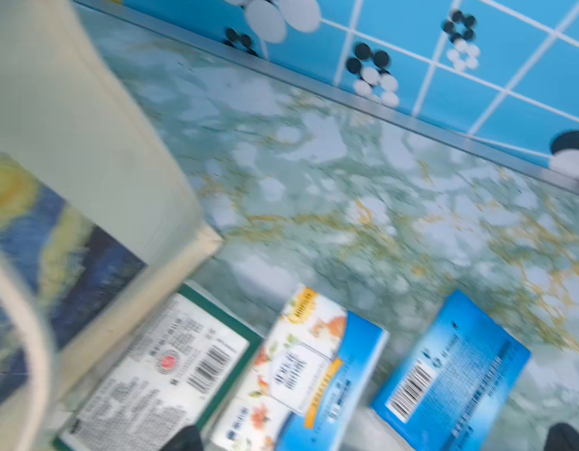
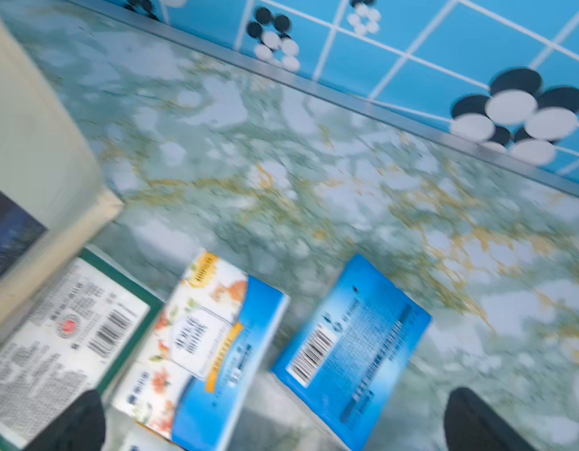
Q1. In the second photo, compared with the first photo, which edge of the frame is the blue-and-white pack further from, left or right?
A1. right

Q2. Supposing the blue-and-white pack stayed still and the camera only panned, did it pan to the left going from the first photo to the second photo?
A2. no

